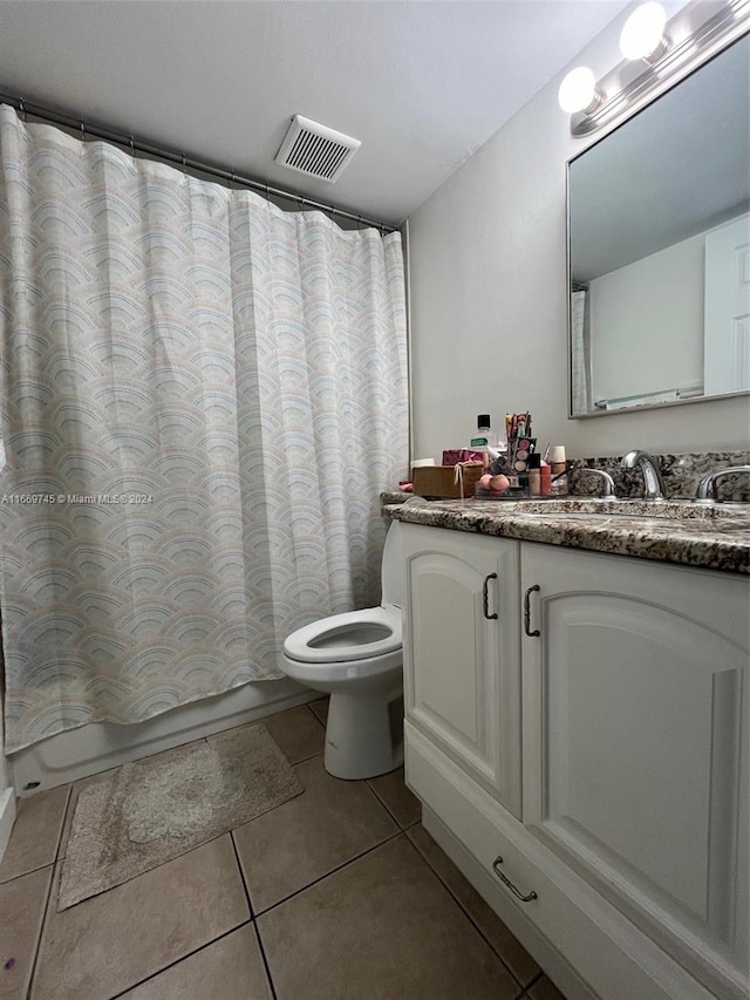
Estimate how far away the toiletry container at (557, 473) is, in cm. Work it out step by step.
Edges: (557, 445), (559, 496)
Physical size ≈ 15.3 cm
Size in pixels = √((559 - 557)² + (496 - 445)²) = 51 px
Focal length ≈ 400 px
Depth = focal length · physical size / size in pixels = 400 · 15.3 / 51 = 120.0 cm
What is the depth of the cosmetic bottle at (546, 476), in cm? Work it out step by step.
Edges: (545, 462), (545, 496)
Physical size ≈ 10.3 cm
Size in pixels = 496 - 462 = 34 px
Depth = focal length · physical size / size in pixels = 400 · 10.3 / 34 = 121.2 cm
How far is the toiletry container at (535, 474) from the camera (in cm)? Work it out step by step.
Edges: (534, 452), (534, 497)
Physical size ≈ 13.3 cm
Size in pixels = 497 - 452 = 45 px
Depth = focal length · physical size / size in pixels = 400 · 13.3 / 45 = 118.2 cm
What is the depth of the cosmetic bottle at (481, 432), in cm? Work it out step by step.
Edges: (481, 414), (481, 447)
Physical size ≈ 12.3 cm
Size in pixels = 447 - 414 = 33 px
Depth = focal length · physical size / size in pixels = 400 · 12.3 / 33 = 149.1 cm
